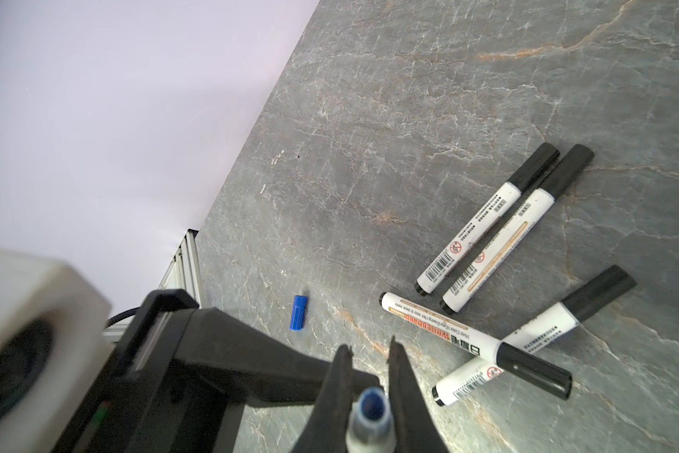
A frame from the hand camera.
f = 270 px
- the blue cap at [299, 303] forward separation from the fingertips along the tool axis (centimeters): 17.0
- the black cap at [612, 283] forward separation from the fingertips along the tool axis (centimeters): 4.8
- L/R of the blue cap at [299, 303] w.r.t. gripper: left
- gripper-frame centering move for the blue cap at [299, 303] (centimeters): 7.8 to the left; 14.5 down
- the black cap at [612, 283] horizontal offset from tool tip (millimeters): 133 to the right
